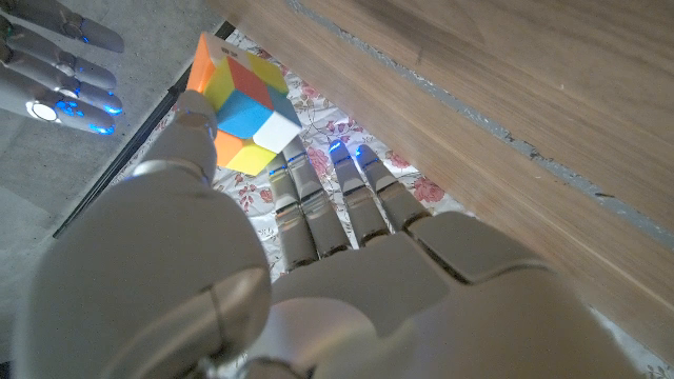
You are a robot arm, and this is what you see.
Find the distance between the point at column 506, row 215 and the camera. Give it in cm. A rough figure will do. 36 cm
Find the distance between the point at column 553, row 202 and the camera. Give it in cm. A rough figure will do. 26 cm
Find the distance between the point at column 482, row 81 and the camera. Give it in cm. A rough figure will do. 20 cm
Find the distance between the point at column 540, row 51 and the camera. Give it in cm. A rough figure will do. 15 cm
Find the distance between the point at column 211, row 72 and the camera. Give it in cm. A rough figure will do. 12 cm
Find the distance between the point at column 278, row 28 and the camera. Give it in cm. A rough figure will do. 44 cm
